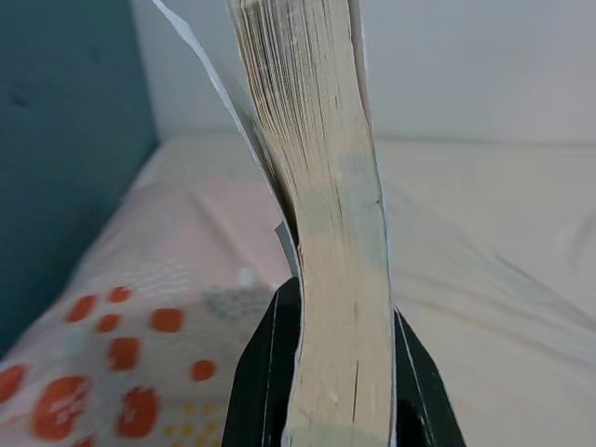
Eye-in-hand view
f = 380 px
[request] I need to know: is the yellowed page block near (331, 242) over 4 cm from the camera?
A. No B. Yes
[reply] B.
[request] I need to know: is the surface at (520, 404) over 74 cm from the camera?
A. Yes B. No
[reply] B.
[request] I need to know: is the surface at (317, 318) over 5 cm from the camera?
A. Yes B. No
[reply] A.
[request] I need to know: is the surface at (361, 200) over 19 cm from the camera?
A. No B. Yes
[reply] A.
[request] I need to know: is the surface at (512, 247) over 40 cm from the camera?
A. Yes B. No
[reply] A.
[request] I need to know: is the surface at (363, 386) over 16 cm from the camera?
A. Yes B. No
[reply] B.
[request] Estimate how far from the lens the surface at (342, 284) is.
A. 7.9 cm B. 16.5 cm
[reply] A.
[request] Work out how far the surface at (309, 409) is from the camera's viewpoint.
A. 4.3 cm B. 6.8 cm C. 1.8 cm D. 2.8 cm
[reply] B.
